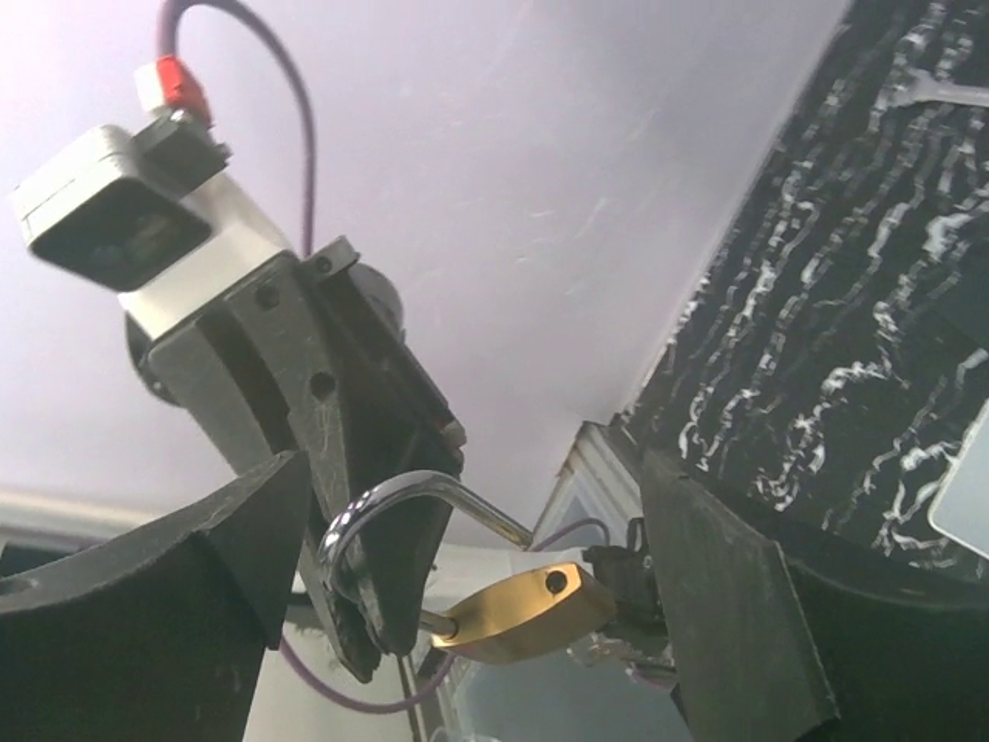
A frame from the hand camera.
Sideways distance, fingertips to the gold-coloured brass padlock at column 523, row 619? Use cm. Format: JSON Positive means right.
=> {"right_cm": 2.0}
